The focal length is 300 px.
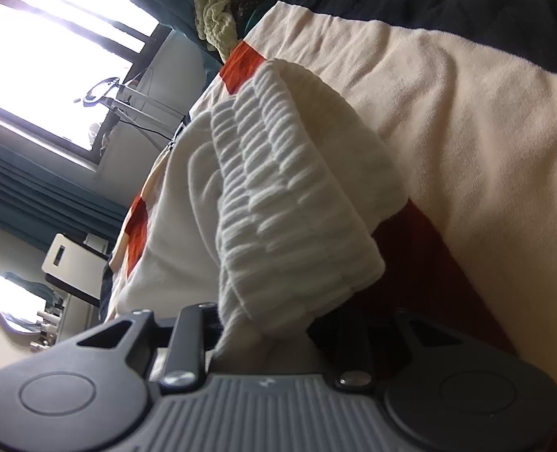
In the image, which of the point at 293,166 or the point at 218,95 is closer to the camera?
the point at 293,166

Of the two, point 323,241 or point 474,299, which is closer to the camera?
point 323,241

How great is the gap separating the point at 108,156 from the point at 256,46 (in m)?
1.568

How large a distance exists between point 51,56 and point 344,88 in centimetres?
206.2

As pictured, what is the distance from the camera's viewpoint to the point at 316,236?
77 mm

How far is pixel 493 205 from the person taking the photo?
0.351ft

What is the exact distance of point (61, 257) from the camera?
1.248 meters

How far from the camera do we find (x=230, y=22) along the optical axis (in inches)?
41.62

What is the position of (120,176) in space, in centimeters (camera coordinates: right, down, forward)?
(-102.9, -31.9, 176.5)

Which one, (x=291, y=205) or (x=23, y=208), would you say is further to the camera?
(x=23, y=208)

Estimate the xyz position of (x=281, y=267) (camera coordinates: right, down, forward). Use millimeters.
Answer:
(1, 11, 78)

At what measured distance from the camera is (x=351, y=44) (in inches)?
10.60

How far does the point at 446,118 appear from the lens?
0.144 m

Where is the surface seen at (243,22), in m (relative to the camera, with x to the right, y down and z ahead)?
(-0.142, -0.851, 1.055)

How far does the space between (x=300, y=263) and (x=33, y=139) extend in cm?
218.6

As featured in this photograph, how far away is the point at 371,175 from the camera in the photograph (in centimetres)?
9.3

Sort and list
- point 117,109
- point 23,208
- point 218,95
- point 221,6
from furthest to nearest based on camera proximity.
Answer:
point 23,208 > point 117,109 > point 221,6 > point 218,95

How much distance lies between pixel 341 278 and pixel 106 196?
6.919 feet

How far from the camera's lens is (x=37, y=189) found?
151.6 cm

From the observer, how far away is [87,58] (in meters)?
1.390

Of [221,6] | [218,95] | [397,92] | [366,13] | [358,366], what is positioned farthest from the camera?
[221,6]

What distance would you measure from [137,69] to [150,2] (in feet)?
1.496

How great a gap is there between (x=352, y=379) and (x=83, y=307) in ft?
5.551
